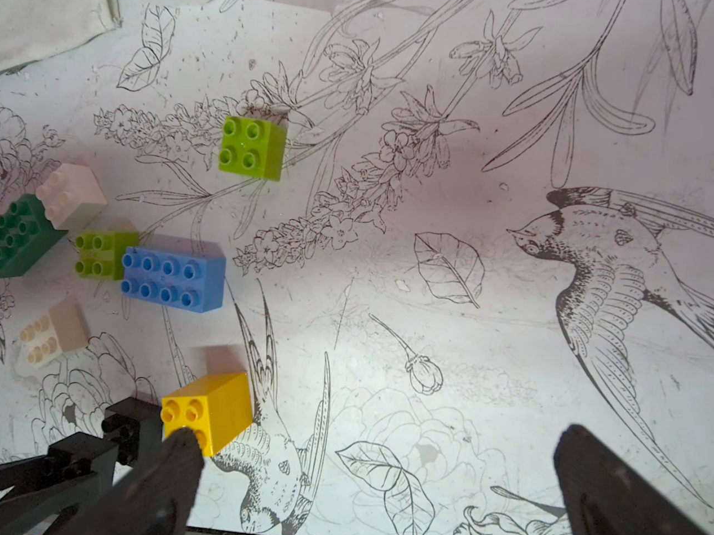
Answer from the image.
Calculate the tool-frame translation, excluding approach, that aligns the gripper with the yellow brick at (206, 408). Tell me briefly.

You'd move 0.097 m left and 0.086 m down.

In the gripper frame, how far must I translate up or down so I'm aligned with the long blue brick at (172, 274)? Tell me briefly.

You'd move 0.036 m down.

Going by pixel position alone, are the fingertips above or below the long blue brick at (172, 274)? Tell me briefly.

The fingertips appear below the long blue brick at (172, 274) in the frame.

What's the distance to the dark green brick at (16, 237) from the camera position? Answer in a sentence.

From the lens, the dark green brick at (16, 237) is about 0.273 m away.

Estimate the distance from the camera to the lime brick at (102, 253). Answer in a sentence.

The lime brick at (102, 253) appears at a camera distance of 0.253 m.

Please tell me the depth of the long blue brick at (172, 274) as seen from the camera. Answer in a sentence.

The long blue brick at (172, 274) sits 0.233 m from the camera.

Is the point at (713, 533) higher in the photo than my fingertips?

No.

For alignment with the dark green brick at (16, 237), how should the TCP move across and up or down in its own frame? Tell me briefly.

The gripper should go 0.266 m left and 0.034 m down.

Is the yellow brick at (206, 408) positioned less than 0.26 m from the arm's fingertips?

yes

